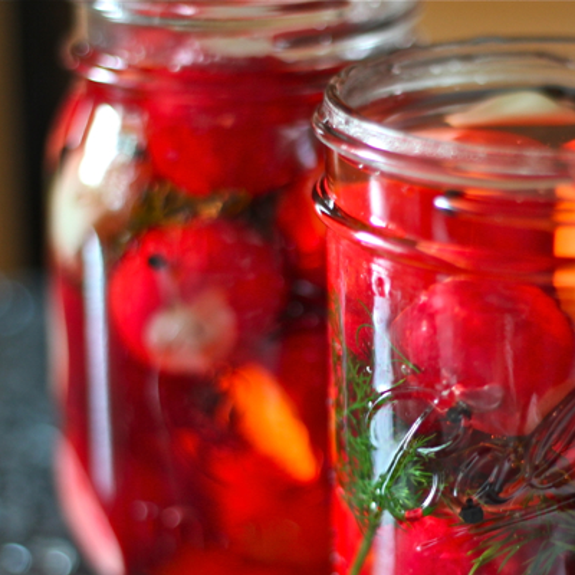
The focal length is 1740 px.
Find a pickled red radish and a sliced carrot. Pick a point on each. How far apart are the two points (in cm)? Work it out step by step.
Pickled red radish: pixel (196, 295), depth ≈ 34.1 cm
Sliced carrot: pixel (270, 421), depth ≈ 34.7 cm
Difference in the image plane ≈ 2.9 cm
Depth difference = 34.7 - 34.1 = 0.6 cm
Straight-line distance = √(difference in the image plane² + depth difference²) = √(2.9² + 0.6²) = 3.0 cm
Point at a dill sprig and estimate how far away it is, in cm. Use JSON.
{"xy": [362, 453], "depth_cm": 31.0}
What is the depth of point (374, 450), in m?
0.307
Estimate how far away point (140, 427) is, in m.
0.360
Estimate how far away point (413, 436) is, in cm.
29.7
